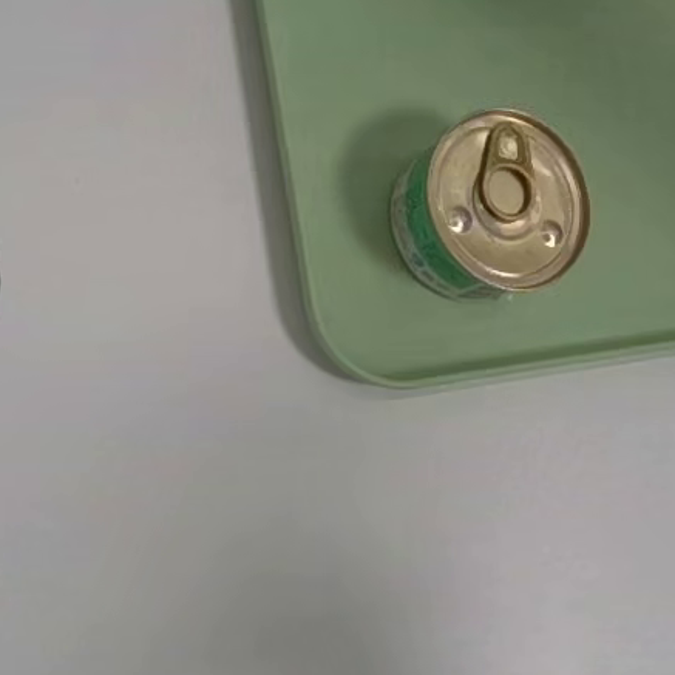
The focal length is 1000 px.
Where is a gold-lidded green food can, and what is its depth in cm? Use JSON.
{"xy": [490, 196], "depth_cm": 35.0}
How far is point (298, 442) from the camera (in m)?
0.348
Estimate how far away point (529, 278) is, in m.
0.346
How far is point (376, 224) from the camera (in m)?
0.370
